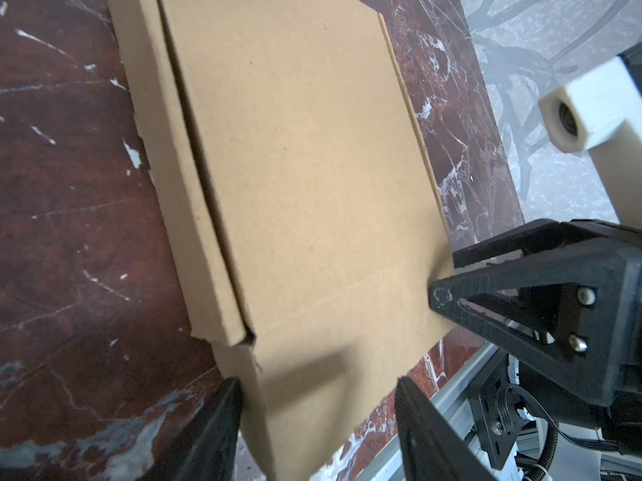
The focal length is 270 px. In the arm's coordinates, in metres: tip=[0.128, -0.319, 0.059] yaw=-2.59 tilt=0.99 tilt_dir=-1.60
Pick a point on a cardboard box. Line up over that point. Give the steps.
Cardboard box: pixel (275, 119)
Going straight down, the gripper lands at: (317, 391)
Error right in the picture ≈ -0.022 m
Error up in the picture ≈ 0.096 m
Picture right, in the arm's axes = (cos(yaw), sin(yaw)) = (cos(-2.59), sin(-2.59)) = (-0.852, -0.524)
Picture up, in the arm's axes = (-sin(yaw), cos(yaw)) = (0.524, -0.852)
Move = error right × picture right + error up × picture up = -0.022 × (-0.852, -0.524) + 0.096 × (0.524, -0.852) = (0.069, -0.070) m
Goal = tip + move = (0.128, -0.319) + (0.069, -0.070) = (0.197, -0.389) m
Distance to move = √(0.069² + (-0.070)²) = 0.098 m
Lined up already (within 0.02 m)? 0.098 ≥ 0.02, so no
